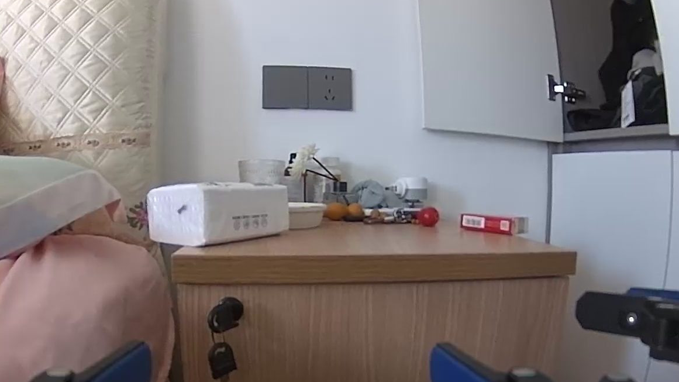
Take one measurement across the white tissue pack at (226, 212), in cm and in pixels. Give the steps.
Physical size ~ 15.5 cm
Edge pixels: (148, 216), (287, 210)
Apparent size = sqrt((287 - 148)**2 + (216 - 210)**2) = 139 px
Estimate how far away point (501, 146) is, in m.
0.834
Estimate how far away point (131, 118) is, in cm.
64.5
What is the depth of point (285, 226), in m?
0.496
